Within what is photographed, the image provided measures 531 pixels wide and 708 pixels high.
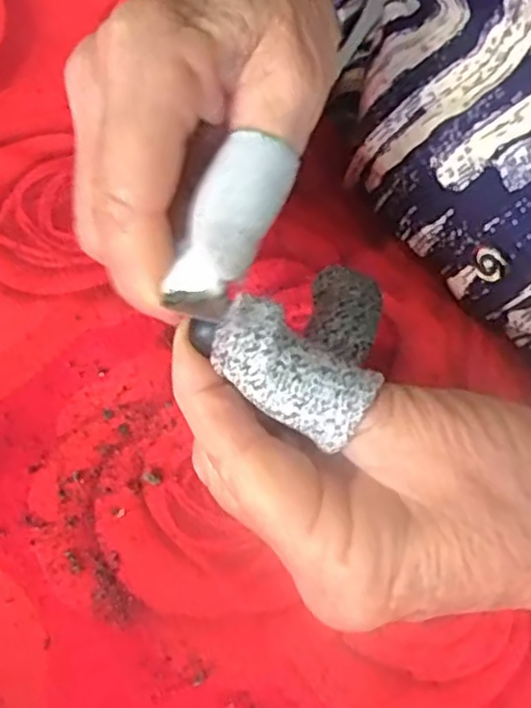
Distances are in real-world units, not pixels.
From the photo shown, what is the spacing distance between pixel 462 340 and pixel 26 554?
0.522ft

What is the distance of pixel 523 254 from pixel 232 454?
0.108 m

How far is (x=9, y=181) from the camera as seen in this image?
0.824 ft

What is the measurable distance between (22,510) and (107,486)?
27 mm

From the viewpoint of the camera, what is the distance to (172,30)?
16.5cm

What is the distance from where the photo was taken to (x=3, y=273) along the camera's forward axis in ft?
0.774

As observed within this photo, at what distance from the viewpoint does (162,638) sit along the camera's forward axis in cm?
20.1

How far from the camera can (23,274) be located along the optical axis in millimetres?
237

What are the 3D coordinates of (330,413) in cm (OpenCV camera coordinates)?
(1.5, 1.4, 17.1)

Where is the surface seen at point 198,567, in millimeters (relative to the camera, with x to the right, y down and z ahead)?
(-21, 65, 212)

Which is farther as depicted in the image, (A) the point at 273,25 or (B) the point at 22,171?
(B) the point at 22,171

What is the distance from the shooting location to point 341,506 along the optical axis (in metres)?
0.168

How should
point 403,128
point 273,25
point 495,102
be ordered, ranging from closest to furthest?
point 273,25 < point 495,102 < point 403,128

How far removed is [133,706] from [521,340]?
0.166 metres

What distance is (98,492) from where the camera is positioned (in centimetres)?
21.7

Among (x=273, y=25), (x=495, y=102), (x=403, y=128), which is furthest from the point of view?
(x=403, y=128)

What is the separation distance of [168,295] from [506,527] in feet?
0.325

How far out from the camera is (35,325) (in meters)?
0.230

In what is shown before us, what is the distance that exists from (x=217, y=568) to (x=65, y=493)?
0.174ft

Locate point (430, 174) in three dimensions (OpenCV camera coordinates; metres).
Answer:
(0.052, -0.057, 0.226)

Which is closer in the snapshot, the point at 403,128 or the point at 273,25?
the point at 273,25

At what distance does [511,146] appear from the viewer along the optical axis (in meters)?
0.201

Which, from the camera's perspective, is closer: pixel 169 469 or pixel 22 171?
pixel 169 469
